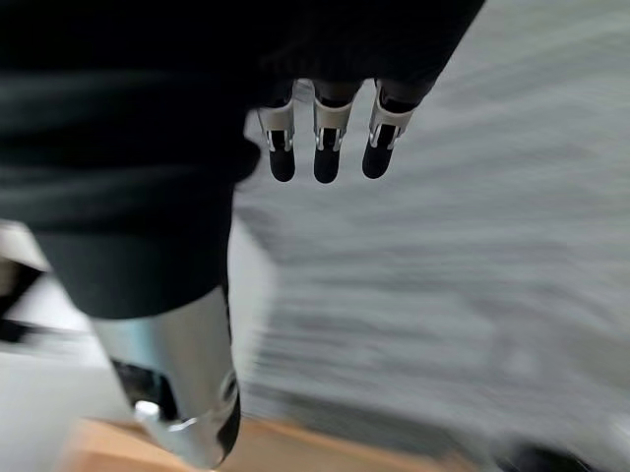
Query: Work out how far pixel [144, 303] is from the camera's viewpoint. Give it in inches.
Result: 2.4
Query: Compared with pixel [433, 201], is pixel [185, 310] farther from the camera?
Result: no
Query: Please report the distance between the lens and pixel [598, 367]. Give it in inches.
Result: 19.6
